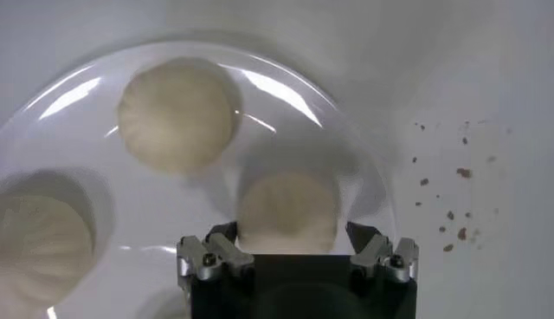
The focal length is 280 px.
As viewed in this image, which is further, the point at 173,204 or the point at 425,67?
the point at 425,67

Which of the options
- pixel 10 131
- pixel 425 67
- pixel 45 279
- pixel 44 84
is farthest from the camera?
pixel 425 67

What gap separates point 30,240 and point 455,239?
0.33 m

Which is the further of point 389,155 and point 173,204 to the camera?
point 389,155

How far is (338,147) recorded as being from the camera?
0.23m

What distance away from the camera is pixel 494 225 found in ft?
0.87

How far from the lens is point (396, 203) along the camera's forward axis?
0.26 meters

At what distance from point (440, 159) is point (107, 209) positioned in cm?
29.0

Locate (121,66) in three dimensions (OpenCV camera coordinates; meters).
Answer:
(-0.118, -0.070, 0.209)

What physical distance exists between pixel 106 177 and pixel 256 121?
0.13 metres

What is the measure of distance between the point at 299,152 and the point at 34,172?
7.86 inches

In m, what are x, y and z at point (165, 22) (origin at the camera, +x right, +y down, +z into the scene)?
(-0.097, -0.117, 0.239)

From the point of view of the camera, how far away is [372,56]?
0.26 meters

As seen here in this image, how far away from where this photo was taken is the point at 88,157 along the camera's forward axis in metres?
0.22

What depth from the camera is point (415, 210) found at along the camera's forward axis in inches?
10.14

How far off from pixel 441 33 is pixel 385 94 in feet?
0.27

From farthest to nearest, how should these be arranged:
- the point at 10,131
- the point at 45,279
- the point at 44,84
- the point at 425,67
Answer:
the point at 425,67
the point at 44,84
the point at 10,131
the point at 45,279

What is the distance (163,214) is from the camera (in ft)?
0.75

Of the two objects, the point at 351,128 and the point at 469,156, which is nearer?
the point at 351,128

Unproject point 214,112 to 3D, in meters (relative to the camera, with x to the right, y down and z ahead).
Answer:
(-0.046, -0.034, 0.198)

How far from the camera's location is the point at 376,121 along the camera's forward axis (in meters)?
0.26

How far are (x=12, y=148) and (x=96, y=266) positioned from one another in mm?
105

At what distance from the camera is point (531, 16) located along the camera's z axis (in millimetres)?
276
